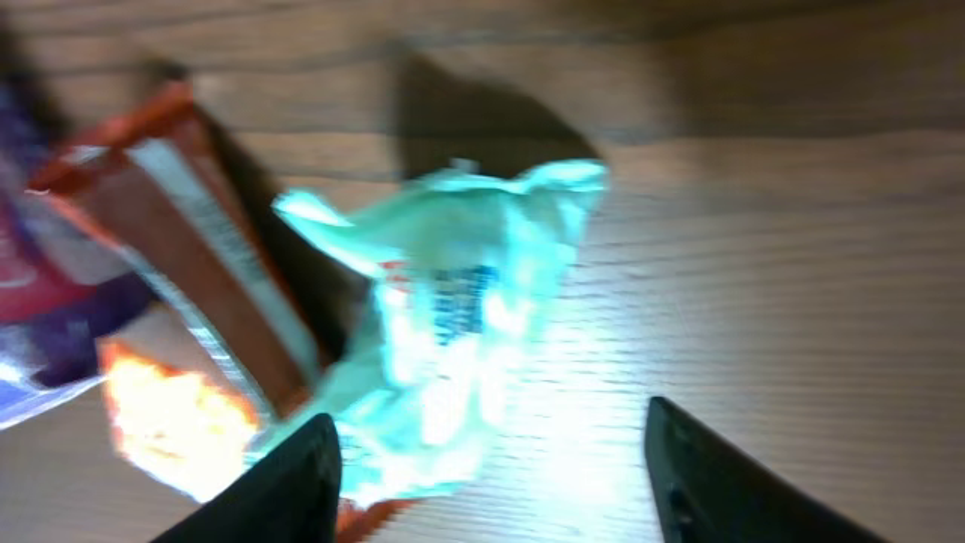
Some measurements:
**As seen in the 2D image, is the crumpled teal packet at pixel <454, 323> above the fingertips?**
Yes.

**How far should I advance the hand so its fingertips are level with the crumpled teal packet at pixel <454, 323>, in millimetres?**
Approx. 36 millimetres.

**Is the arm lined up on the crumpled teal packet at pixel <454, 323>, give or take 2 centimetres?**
Yes

